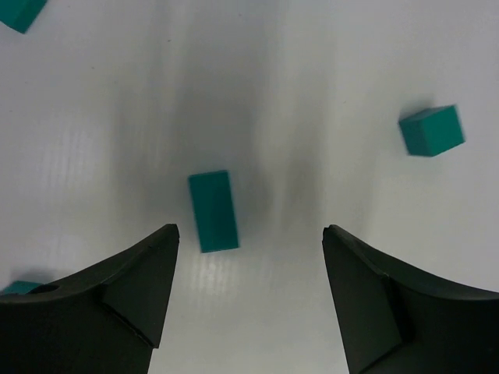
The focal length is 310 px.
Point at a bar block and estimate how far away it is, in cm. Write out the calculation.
Location: (214, 210)
Edge pixels: (207, 172), (219, 250)
Span in pixels = sqrt((219 - 207)^2 + (250 - 172)^2) = 79 px
Physical span ≈ 4.9 cm
Depth = focal length * physical span / span in pixels = 310 * 4.9 / 79 = 19.2 cm
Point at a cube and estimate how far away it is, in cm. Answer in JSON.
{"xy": [432, 129], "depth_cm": 18.5}
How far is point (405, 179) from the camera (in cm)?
21.2
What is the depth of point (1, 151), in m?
0.18
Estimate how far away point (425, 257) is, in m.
0.22
